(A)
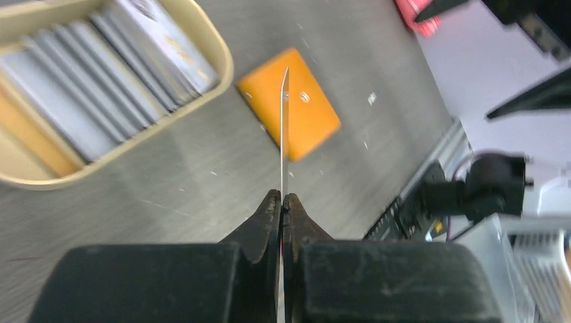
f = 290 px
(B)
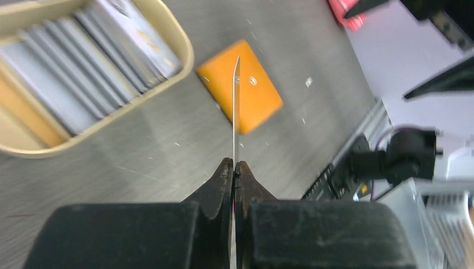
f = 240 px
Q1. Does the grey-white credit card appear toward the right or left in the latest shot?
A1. left

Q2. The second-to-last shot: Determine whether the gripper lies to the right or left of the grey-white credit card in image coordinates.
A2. right

